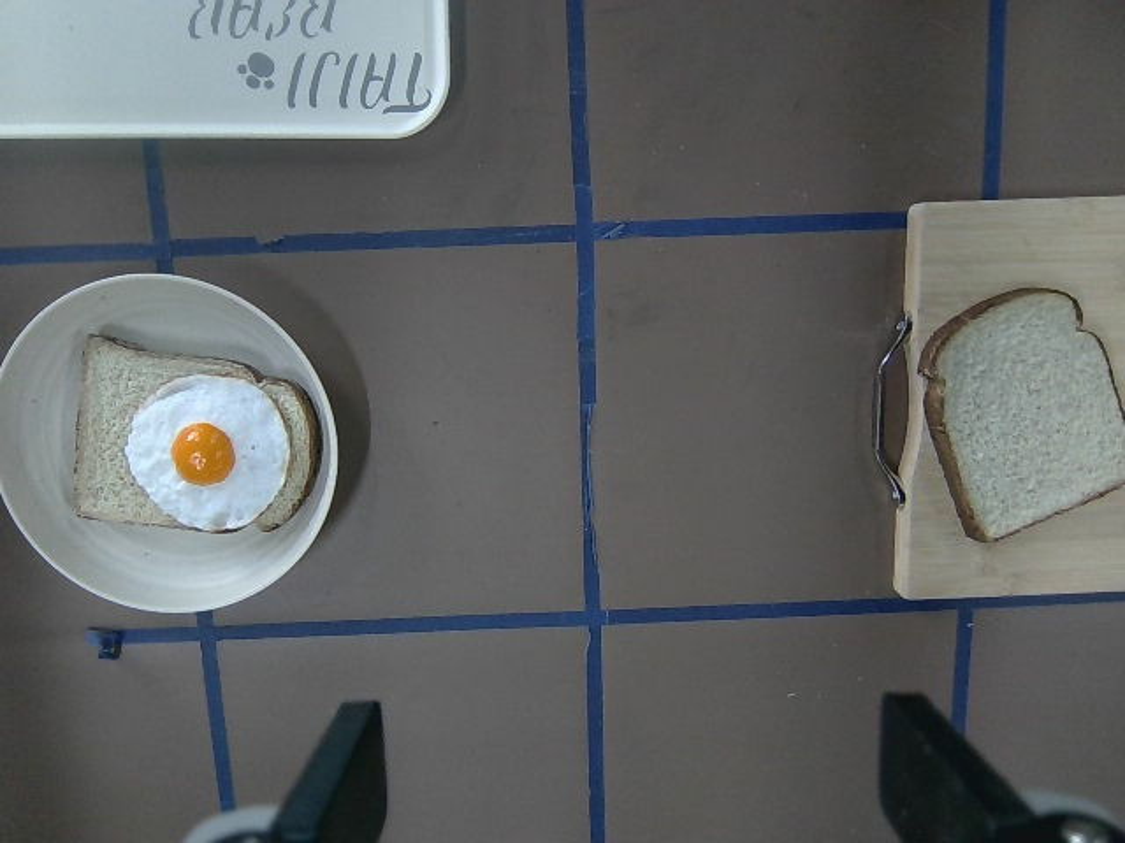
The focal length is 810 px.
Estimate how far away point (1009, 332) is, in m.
0.465
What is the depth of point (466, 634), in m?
0.518
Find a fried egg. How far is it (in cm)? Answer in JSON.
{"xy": [208, 439], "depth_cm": 46.4}
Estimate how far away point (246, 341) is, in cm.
47.9
